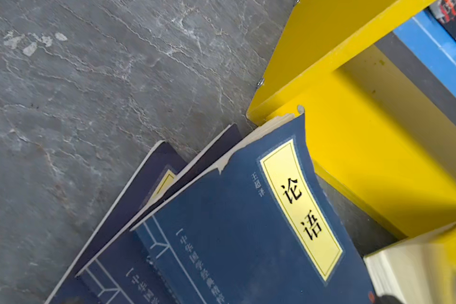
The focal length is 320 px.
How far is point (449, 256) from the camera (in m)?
0.265
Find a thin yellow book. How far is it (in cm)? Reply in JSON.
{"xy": [439, 271], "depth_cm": 25.2}
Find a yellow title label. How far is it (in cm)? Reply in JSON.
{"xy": [281, 166], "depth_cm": 21.8}
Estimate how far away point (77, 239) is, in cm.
18.6
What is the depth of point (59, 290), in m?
0.154
